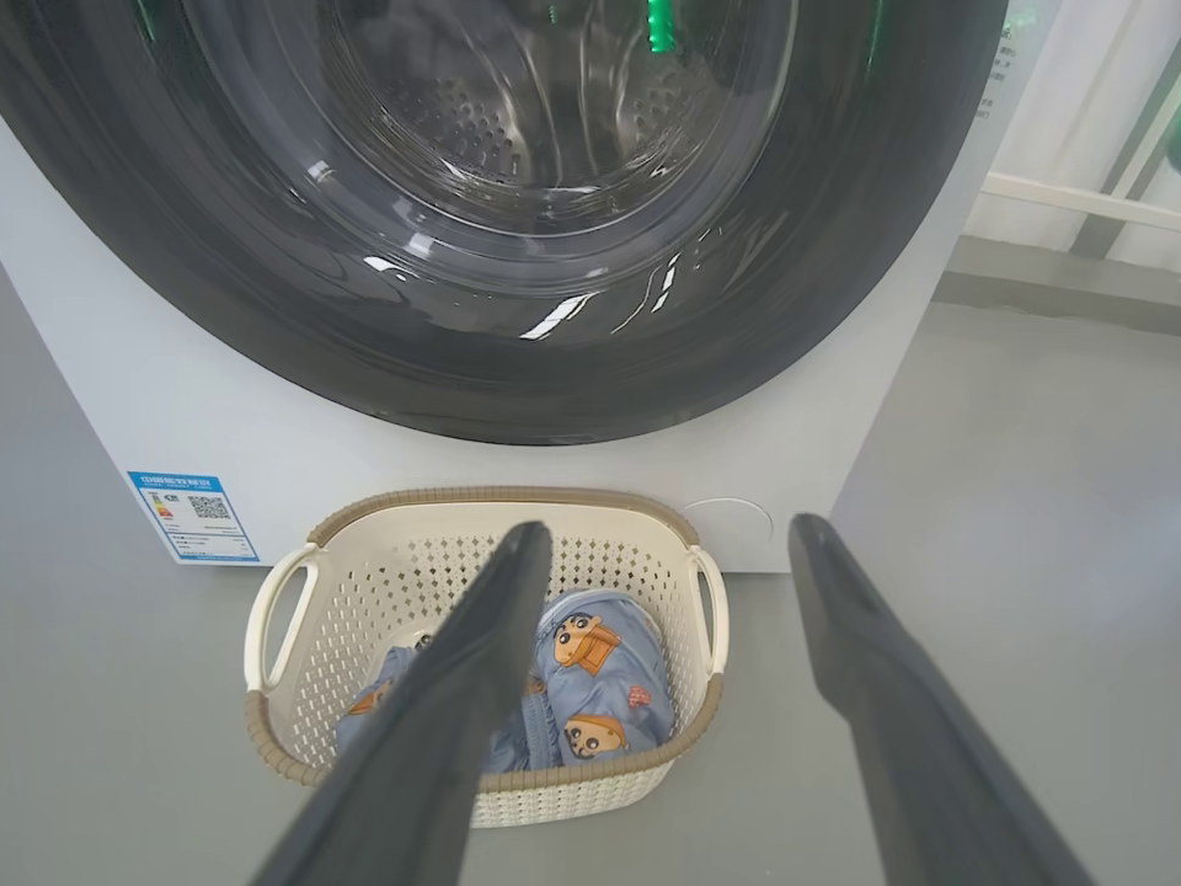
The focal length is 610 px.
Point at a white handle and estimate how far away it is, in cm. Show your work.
Location: (306, 558)
Opposite edges: (249, 690), (302, 547)
Size in pixels = √((302 − 249)² + (690 − 547)²) = 153 px
Real size ≈ 9.2 cm
Distance = focal length × real size ÷ size in pixels = 610 × 9.2 ÷ 153 = 36.7 cm
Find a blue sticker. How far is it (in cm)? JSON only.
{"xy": [191, 512], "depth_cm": 46.8}
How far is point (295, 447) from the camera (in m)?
0.438
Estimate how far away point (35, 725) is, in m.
0.409
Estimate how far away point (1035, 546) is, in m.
0.731
